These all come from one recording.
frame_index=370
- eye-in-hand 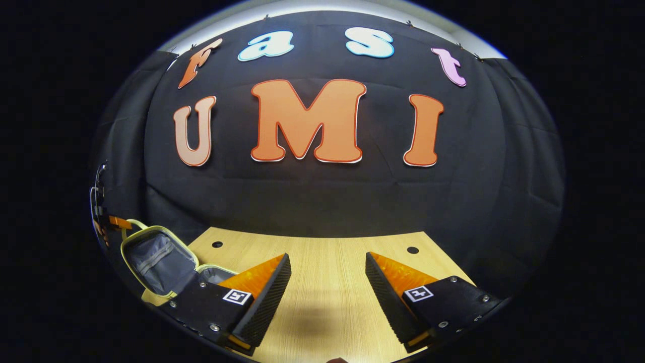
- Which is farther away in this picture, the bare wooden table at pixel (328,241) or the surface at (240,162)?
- the bare wooden table at pixel (328,241)
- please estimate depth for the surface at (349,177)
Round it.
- 54 centimetres
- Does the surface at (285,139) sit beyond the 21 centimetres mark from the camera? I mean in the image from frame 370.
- yep
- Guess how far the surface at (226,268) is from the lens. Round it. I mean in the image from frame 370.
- 44 centimetres
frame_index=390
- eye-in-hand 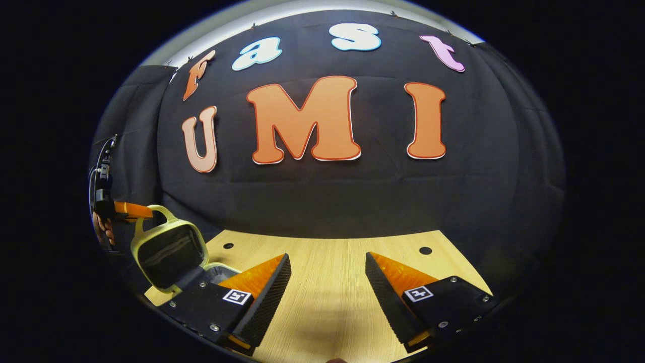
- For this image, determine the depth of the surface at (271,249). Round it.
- 60 centimetres
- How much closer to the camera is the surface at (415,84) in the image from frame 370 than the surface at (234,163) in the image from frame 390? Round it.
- 16 centimetres
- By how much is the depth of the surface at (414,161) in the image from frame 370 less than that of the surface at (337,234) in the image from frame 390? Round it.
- 13 centimetres
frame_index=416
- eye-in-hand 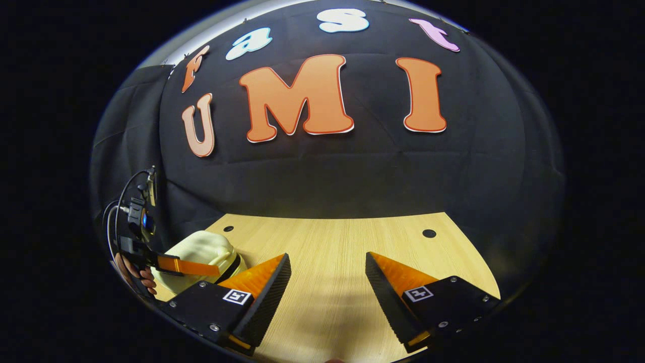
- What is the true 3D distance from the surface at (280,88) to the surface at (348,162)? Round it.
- 35 centimetres
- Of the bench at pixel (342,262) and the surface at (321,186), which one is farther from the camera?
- the surface at (321,186)
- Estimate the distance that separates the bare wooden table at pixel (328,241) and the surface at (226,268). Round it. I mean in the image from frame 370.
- 43 centimetres
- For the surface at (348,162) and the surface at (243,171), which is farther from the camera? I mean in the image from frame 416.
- the surface at (243,171)
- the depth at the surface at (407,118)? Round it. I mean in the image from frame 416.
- 40 centimetres
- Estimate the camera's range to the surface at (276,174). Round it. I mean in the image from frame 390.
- 55 centimetres
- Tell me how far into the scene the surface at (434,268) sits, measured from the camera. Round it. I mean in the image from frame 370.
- 42 centimetres
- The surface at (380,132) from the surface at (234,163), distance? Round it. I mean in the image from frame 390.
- 53 centimetres
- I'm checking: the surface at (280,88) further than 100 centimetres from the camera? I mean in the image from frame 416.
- nope
